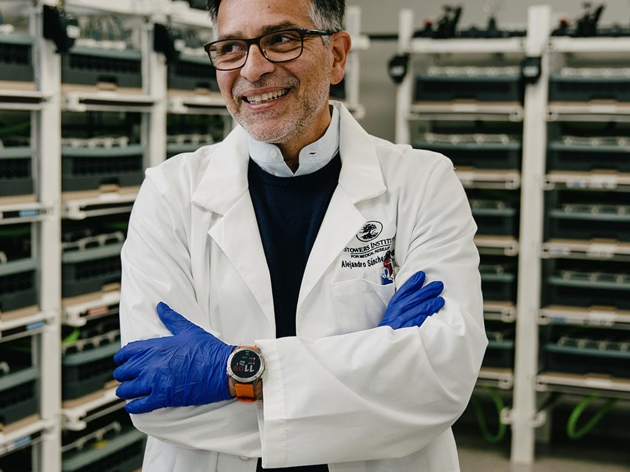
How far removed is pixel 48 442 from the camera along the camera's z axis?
3.82 metres

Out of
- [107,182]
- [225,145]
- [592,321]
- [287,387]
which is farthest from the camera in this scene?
[592,321]

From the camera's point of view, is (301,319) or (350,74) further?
(350,74)

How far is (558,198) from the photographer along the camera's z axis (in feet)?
19.5

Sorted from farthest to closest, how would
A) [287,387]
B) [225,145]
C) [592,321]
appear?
1. [592,321]
2. [225,145]
3. [287,387]

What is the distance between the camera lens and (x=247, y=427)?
5.72 ft

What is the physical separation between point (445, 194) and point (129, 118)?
2923mm

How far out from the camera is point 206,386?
5.54 feet

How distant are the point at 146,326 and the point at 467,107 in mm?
4183

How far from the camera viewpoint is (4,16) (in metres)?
4.12

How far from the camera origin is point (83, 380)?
4015 millimetres

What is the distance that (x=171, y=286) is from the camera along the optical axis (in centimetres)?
189

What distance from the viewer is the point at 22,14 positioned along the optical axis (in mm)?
3842

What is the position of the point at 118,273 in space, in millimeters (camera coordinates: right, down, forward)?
(-790, 151, 4214)

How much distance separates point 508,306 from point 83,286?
2645mm

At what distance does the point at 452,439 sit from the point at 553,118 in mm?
3946

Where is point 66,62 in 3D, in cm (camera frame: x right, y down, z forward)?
(-91, -64, 384)

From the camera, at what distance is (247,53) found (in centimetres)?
179

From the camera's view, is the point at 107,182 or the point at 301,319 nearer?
the point at 301,319

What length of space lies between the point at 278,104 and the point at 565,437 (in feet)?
16.5

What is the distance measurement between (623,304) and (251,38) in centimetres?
432

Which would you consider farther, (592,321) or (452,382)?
(592,321)

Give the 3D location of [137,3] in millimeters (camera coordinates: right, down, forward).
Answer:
(-706, -924, 4157)
